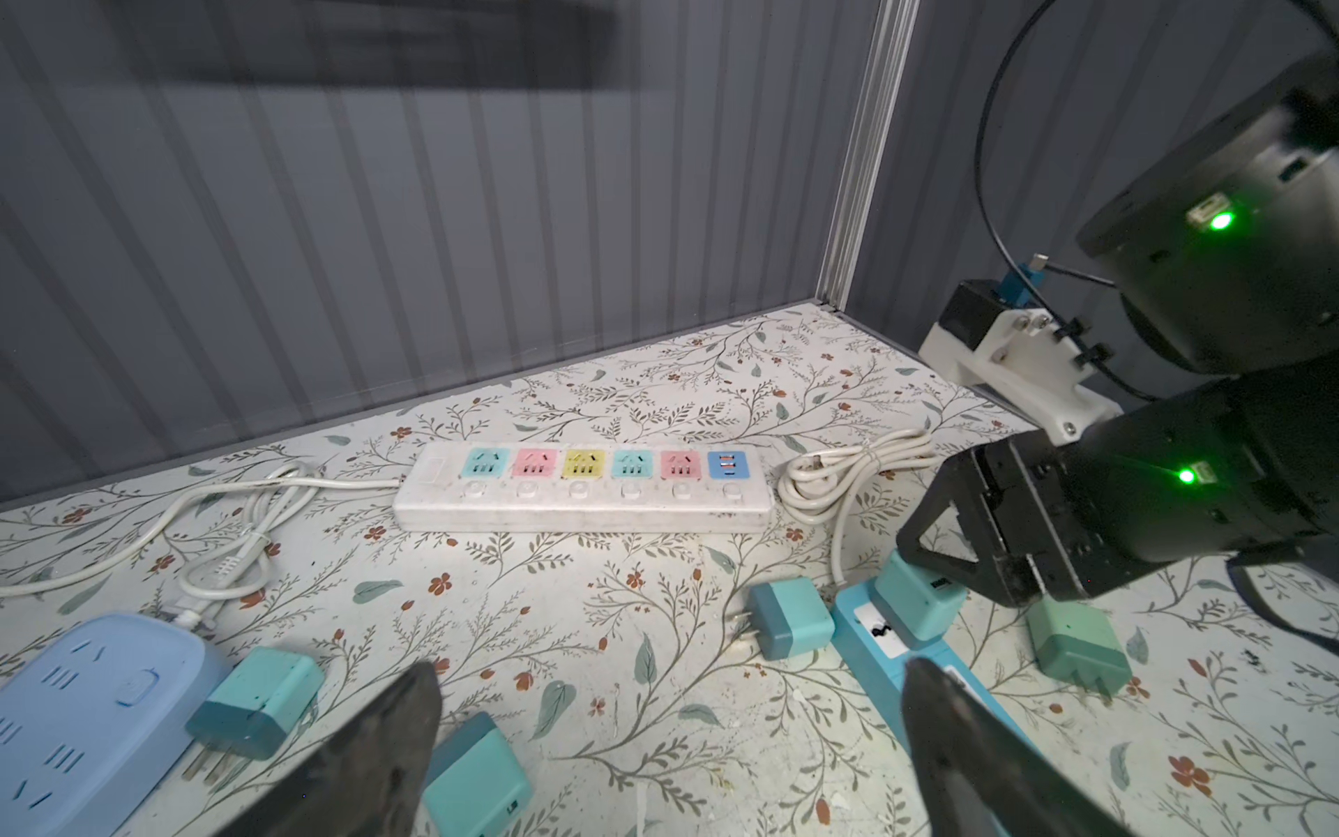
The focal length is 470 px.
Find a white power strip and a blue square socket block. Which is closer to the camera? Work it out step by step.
White power strip: pixel (476, 486), depth ≈ 38.1 cm
Blue square socket block: pixel (792, 620), depth ≈ 30.4 cm
Depths: 30.4 < 38.1
Closer: blue square socket block
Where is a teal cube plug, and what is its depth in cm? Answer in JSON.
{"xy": [918, 600], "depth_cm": 27.4}
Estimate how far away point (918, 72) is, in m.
0.618
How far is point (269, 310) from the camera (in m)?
0.447
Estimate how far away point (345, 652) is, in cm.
30.5
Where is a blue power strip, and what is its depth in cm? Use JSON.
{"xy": [876, 658], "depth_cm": 28.4}
